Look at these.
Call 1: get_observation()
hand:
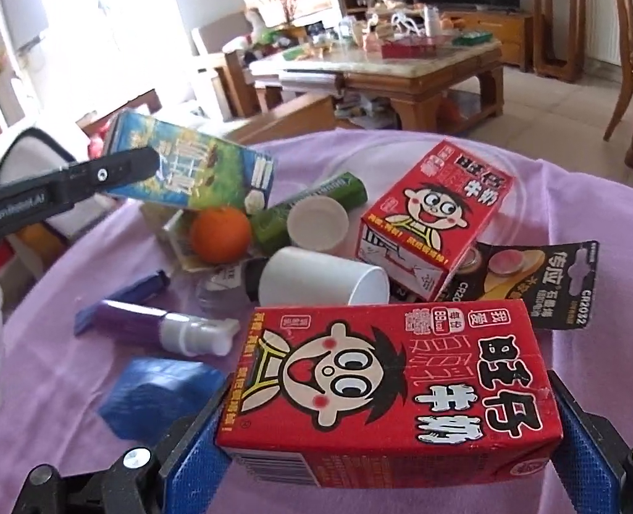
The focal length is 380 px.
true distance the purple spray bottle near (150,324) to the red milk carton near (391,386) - 6.3 in
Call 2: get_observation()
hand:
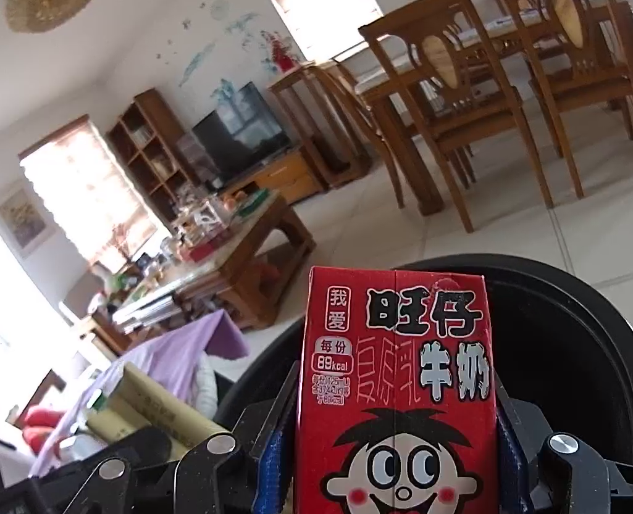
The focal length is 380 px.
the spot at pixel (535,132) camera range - 81.2 in
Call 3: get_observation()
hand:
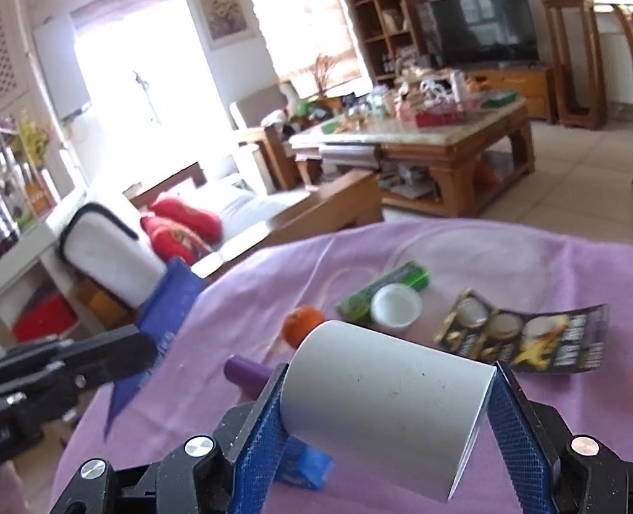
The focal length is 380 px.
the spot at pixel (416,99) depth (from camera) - 81.0 in
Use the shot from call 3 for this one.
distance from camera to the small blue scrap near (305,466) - 8.0 in
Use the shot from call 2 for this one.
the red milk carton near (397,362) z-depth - 4.0 in
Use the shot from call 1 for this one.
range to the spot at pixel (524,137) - 67.3 in
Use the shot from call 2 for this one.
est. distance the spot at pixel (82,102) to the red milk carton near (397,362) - 209.8 in
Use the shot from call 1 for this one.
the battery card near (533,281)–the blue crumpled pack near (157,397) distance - 7.4 in
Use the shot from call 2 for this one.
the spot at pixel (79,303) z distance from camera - 130.8 in
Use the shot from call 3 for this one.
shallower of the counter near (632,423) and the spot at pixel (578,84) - The counter near (632,423)
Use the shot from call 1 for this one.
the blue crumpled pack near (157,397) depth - 6.1 in
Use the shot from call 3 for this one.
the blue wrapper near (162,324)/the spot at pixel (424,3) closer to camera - The blue wrapper near (162,324)
